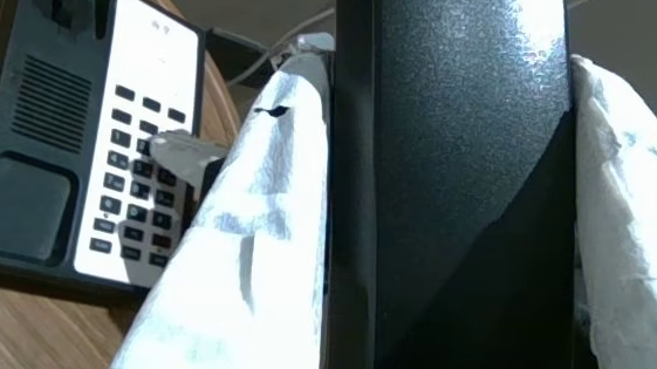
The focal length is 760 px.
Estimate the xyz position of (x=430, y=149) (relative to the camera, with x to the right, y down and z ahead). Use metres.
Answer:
(0.014, -0.005, 0.104)

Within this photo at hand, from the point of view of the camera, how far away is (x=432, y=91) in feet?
0.345

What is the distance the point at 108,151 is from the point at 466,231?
1.372 feet

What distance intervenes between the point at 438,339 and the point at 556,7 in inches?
2.02

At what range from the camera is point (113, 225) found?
0.482m

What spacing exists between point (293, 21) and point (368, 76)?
87.5 cm

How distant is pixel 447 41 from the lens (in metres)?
0.107

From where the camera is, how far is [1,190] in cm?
44.1

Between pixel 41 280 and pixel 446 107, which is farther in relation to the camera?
pixel 41 280

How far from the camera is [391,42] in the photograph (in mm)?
105

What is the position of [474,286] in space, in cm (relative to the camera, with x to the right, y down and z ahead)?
(2.0, 1.4, 10.3)

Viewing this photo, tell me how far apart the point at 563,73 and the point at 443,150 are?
0.022m

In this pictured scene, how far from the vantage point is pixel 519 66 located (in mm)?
107

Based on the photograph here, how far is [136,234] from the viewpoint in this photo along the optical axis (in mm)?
493

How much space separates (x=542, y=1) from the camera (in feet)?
0.359

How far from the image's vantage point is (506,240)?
10.3 centimetres

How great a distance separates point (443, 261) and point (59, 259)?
15.45 inches

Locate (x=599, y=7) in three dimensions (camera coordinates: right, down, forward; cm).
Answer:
(38.8, -25.2, 104.6)
